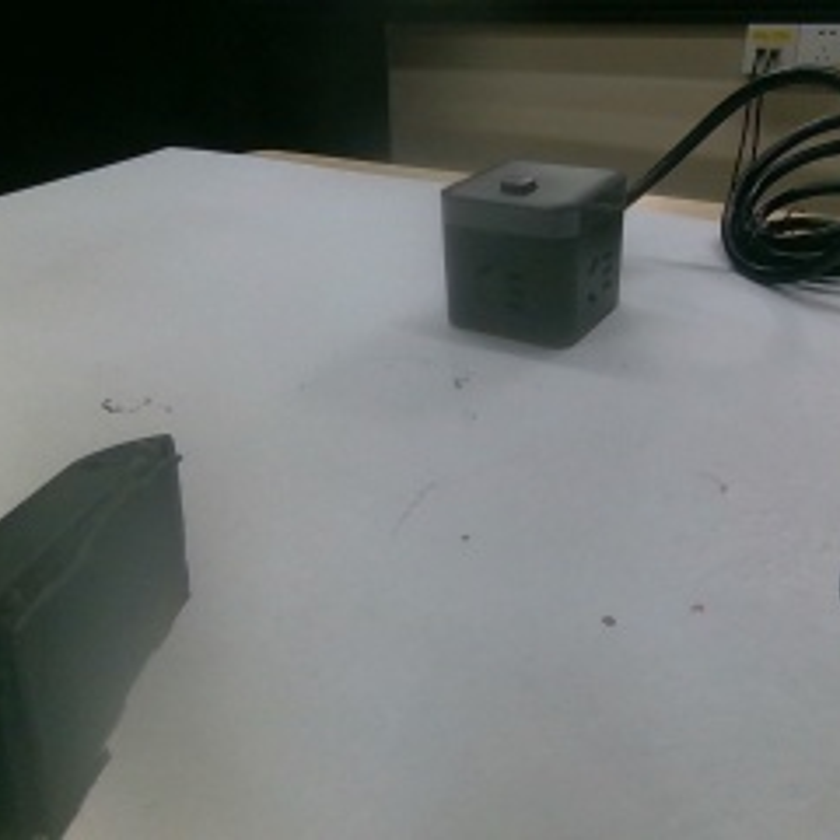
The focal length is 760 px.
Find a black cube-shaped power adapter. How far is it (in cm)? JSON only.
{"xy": [533, 215], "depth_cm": 27.8}
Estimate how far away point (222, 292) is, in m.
0.374
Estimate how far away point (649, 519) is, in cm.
21.2
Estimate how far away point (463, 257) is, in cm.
30.3
